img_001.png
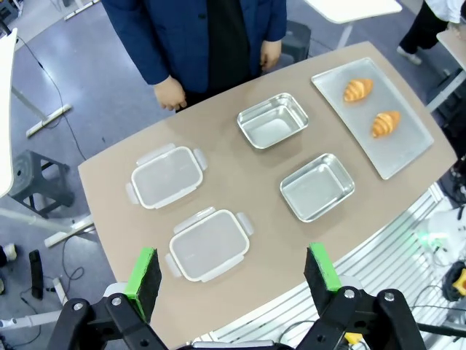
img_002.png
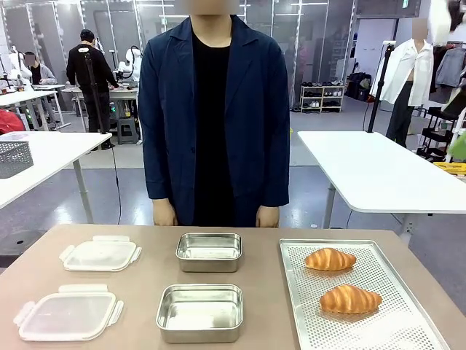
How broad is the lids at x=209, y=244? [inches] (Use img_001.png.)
6.5in

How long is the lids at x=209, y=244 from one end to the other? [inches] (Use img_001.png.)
9.4in

